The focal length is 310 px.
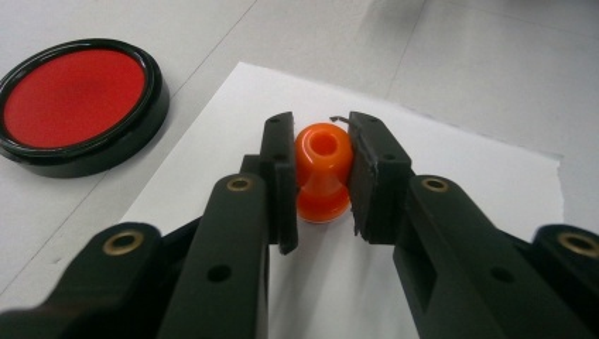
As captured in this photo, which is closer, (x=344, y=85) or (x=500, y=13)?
(x=344, y=85)

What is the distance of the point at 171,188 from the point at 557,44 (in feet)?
0.680

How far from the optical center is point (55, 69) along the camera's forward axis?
0.134 meters

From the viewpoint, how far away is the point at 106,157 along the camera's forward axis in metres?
0.118

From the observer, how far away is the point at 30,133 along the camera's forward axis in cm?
11.7

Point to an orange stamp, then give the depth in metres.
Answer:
(322,173), 0.087 metres

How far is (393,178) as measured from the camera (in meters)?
0.075

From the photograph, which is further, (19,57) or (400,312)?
(19,57)

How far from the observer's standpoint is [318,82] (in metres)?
0.148

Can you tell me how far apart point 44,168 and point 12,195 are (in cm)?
1.9

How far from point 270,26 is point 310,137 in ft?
0.357

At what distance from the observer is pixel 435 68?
15.3 cm

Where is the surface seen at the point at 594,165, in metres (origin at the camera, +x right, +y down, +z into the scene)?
(0.121, -0.002, 0.125)

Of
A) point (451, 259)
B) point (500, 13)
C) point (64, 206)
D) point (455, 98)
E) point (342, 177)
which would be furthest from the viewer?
point (500, 13)

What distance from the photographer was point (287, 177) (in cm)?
7.4

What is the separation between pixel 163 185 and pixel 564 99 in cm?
18.4

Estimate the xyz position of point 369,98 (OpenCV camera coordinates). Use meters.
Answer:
(0.032, -0.033, 0.143)

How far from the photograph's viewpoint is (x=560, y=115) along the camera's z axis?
0.456 ft
